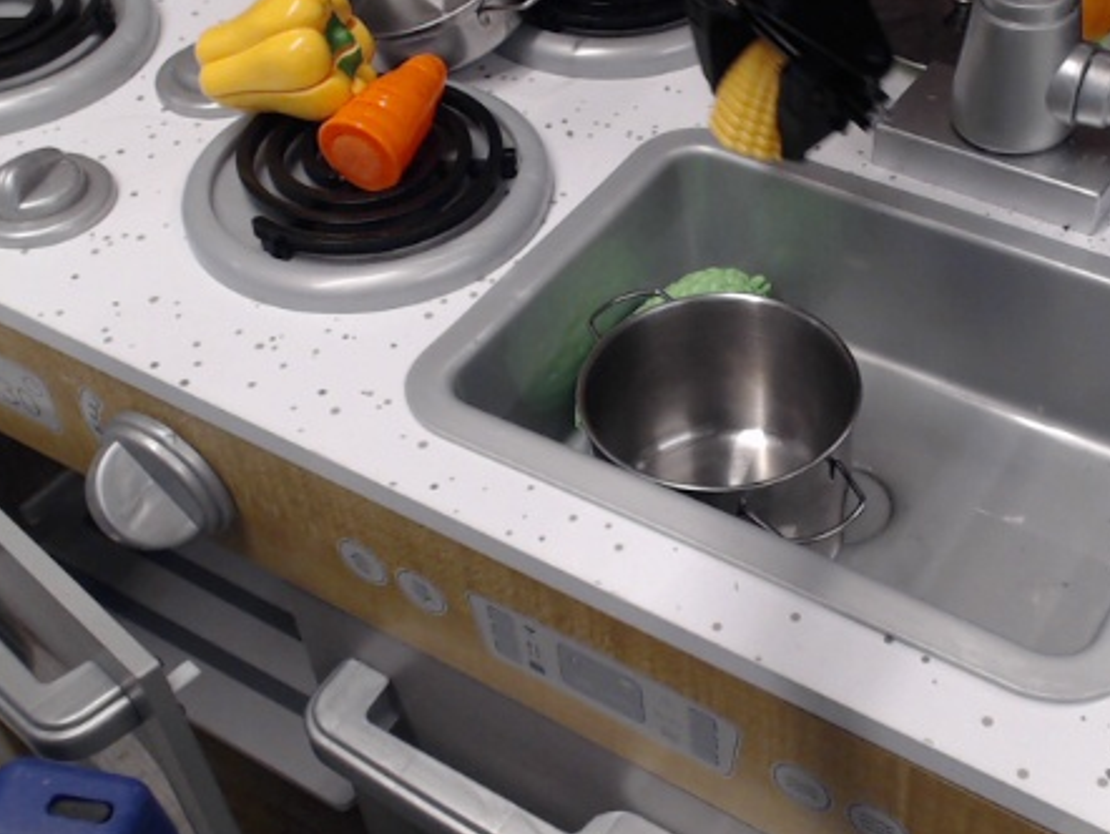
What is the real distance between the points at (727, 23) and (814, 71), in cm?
5.1
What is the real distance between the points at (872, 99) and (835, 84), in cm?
1.5
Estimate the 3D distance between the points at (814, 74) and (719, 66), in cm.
6.2
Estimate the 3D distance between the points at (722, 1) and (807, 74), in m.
0.046
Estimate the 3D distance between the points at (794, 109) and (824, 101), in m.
0.013
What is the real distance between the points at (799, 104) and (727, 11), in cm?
4.8
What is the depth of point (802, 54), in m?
0.497
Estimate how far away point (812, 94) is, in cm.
48.8
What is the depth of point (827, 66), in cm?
48.7
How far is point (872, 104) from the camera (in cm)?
48.5
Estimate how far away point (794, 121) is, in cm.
50.9
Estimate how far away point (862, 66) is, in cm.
47.3
